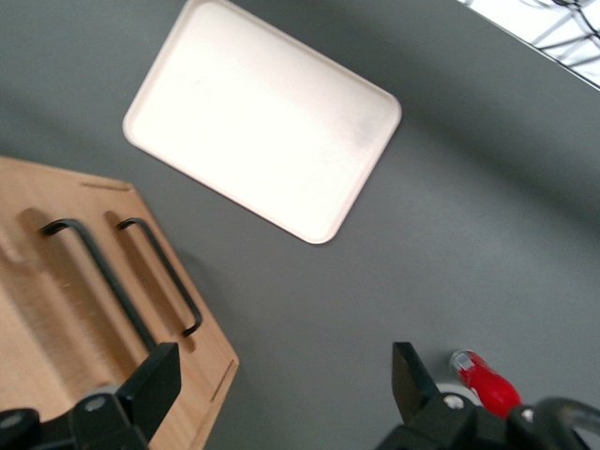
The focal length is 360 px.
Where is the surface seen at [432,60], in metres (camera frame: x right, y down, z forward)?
(0.204, -0.264, 0.574)

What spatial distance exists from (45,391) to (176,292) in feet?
0.802

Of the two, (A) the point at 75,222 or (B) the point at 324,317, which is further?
(B) the point at 324,317

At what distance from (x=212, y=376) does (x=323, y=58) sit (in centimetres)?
50.0

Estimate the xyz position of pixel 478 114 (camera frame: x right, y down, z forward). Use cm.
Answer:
(28.0, -17.8, 57.8)

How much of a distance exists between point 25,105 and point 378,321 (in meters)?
0.667

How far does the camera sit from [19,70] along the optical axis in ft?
1.873

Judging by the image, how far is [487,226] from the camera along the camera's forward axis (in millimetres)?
587

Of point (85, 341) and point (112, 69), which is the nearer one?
point (85, 341)

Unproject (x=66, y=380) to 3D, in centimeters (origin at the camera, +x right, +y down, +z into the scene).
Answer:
(-17.4, 11.3, 26.0)

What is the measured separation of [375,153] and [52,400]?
49.9 centimetres

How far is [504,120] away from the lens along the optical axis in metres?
0.579

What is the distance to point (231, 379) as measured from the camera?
1.734 ft

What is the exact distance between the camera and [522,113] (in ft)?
1.897

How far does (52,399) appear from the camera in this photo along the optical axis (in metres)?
0.254

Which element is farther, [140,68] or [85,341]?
[140,68]

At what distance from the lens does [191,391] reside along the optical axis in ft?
1.329

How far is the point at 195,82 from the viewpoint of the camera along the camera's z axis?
0.574m

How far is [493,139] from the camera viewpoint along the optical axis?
0.580 m

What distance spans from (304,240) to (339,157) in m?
0.144

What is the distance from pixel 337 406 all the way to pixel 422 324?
0.643 feet
